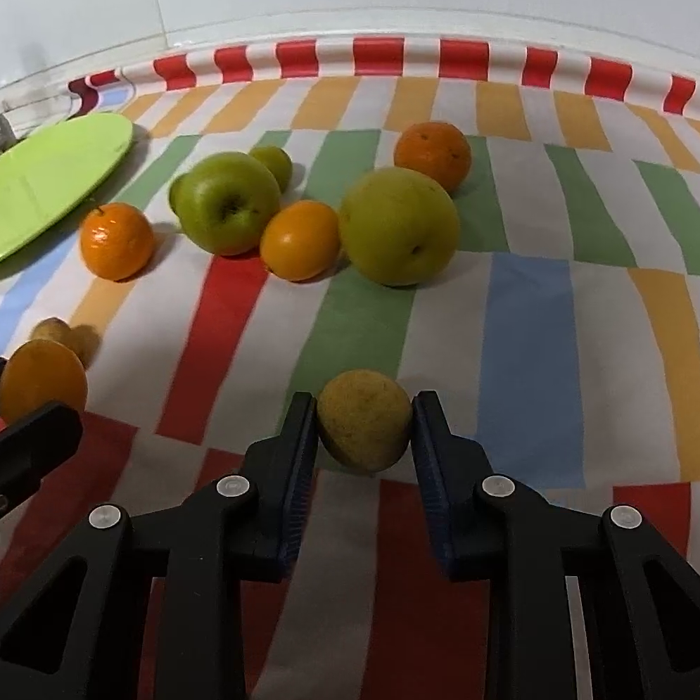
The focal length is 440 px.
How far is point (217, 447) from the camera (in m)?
0.14
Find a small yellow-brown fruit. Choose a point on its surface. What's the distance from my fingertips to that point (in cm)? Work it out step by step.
Where the fingertips would meet: at (367, 407), depth ≈ 12.9 cm
Small yellow-brown fruit: at (364, 420), depth ≈ 10.7 cm
Forward = object depth - fingertip depth = 10.7 - 12.9 = -2.2 cm
Right of the fingertips ≈ -0.1 cm
Down from the fingertips ≈ -0.3 cm
Distance = √(forward² + right² + down²) = √((-2.2)² + (-0.1)² + (-0.3)²) = 2.2 cm
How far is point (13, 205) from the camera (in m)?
0.27
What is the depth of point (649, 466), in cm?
12.2
